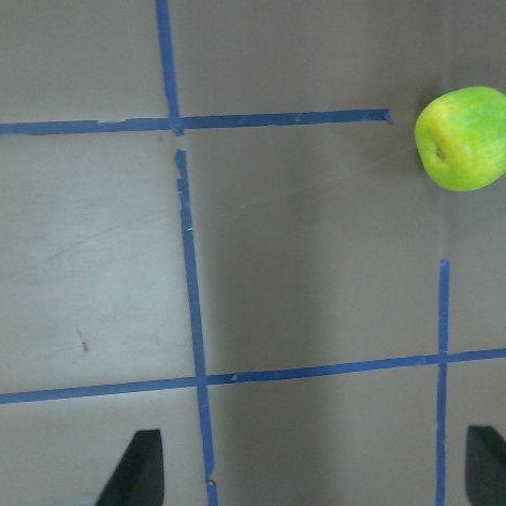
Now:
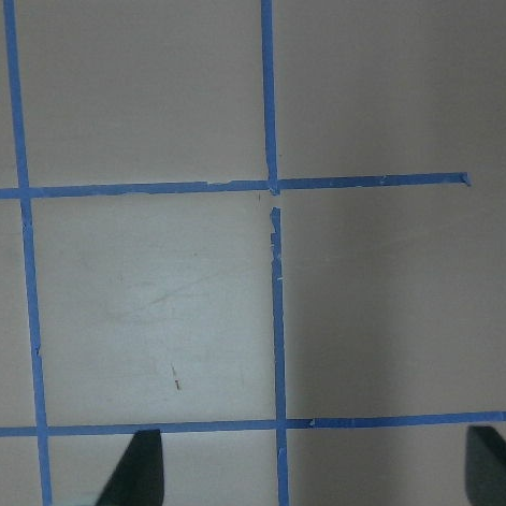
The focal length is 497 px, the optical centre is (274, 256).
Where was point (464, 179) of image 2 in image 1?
[385, 117]
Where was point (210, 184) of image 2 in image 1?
[103, 123]
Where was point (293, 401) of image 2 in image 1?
[213, 357]
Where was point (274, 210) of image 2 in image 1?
[178, 152]
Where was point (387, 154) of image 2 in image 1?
[302, 87]
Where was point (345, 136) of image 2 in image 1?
[255, 67]
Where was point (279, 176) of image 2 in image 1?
[182, 114]
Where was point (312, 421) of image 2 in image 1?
[234, 376]
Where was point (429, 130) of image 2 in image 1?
[347, 59]
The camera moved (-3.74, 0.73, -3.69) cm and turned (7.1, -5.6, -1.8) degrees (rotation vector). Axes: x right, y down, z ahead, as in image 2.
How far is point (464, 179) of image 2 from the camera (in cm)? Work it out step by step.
In image 1: (385, 117)
Lens distortion: small
Corrected for the turn = (385, 117) rotated by (-7.1, 5.6, 1.8) degrees = (437, 183)
Disparity in x = 437 - 464 = -27 px
Pixels from centre = 437 - 274 = 163 px
Depth = (focal length * move right - pixels from centre * move ahead) / disparity = (497 * (-3.74) - 163 * (-3.69)) / (-27) = (-1858.78 - (-601.47)) / (-27) = -1257.31 / (-27) = 46.6 cm
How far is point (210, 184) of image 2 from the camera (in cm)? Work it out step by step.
In image 1: (103, 123)
Lens distortion: small
Corrected for the turn = (103, 123) rotated by (-7.1, 5.6, 1.8) degrees = (162, 186)
Disparity in x = 162 - 210 = -48 px
Pixels from centre = 162 - 274 = -112 px
Depth = (focal length * move right - pixels from centre * move ahead) / disparity = (497 * (-3.74) - (-112) * (-3.69)) / (-48) = (-1858.78 - 413.28) / (-48) = -2272.06 / (-48) = 47.3 cm
